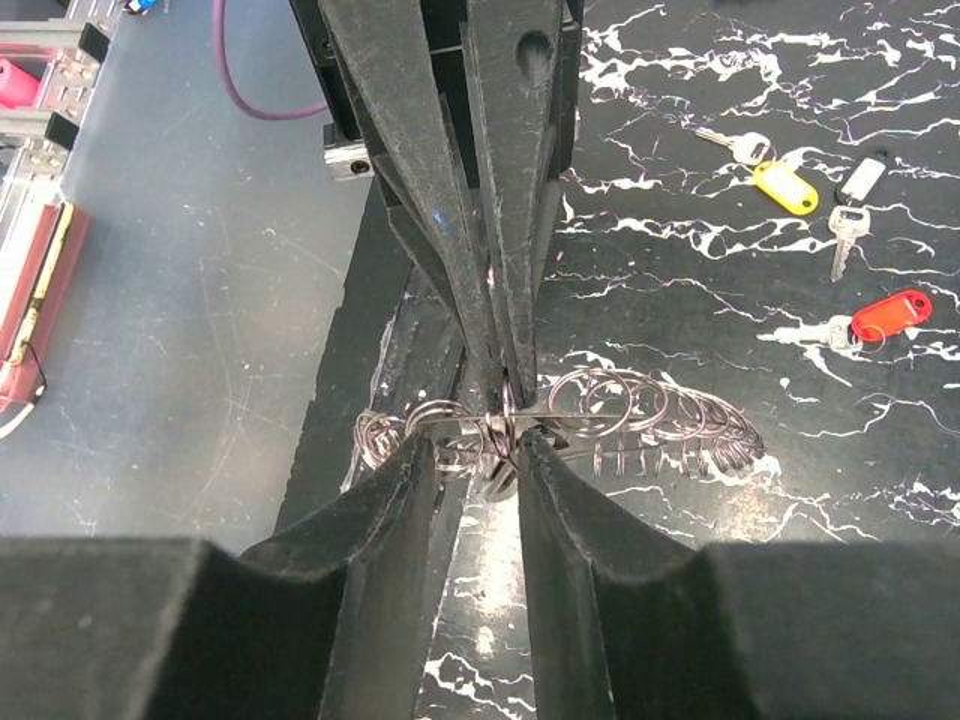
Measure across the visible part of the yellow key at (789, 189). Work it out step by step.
True size ≈ 4.8 cm
Edges: (759, 165), (813, 208)
Size in pixels = sqrt((813 - 759)^2 + (208 - 165)^2) = 69 px
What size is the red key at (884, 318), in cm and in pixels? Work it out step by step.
True size ≈ 5.0 cm
Edges: (855, 332), (929, 298)
Size in pixels = sqrt((929 - 855)^2 + (332 - 298)^2) = 81 px
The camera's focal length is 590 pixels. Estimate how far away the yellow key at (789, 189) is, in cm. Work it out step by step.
Distance = focal length * true size / size in pixels = 590 * 4.8 / 69 = 41.0 cm
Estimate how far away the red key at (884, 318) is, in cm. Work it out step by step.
Distance = focal length * true size / size in pixels = 590 * 5.0 / 81 = 36.4 cm
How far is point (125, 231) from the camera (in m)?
0.59
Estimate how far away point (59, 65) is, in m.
0.67
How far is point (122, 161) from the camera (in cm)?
61.4
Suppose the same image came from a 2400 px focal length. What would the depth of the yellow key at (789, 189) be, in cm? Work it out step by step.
Distance = focal length * true size / size in pixels = 2400 * 4.8 / 69 = 167.0 cm
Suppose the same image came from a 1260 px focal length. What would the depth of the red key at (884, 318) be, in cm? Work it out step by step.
Distance = focal length * true size / size in pixels = 1260 * 5.0 / 81 = 77.8 cm
